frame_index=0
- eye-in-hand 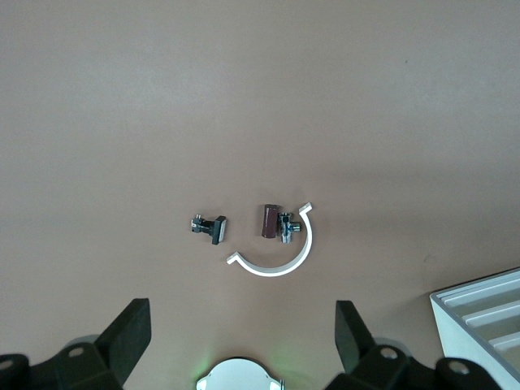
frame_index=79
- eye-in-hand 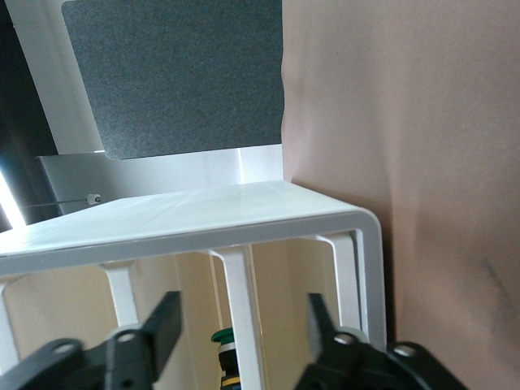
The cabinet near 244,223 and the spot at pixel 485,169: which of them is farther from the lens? cabinet near 244,223
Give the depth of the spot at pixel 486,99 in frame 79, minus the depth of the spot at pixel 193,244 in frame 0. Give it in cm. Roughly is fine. -53
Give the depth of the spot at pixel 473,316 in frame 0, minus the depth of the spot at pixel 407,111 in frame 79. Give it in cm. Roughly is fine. 41
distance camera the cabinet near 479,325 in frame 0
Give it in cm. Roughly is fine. 56
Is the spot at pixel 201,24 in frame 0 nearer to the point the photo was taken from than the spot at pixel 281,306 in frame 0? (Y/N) Y
